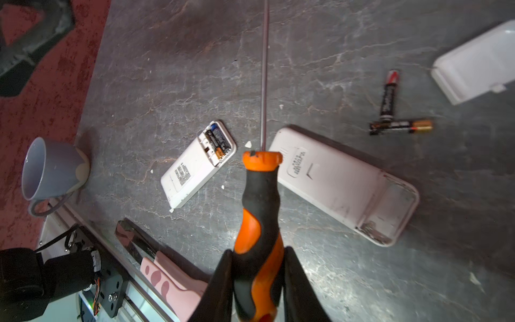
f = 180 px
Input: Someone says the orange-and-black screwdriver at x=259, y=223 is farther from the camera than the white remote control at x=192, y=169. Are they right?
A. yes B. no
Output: B
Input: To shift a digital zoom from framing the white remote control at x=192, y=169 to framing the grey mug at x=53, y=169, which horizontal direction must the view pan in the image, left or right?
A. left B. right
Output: A
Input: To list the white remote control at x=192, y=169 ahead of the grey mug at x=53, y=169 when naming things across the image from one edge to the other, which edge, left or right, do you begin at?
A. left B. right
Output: B
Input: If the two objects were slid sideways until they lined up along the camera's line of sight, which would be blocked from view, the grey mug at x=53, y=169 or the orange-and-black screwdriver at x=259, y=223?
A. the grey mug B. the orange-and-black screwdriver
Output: A
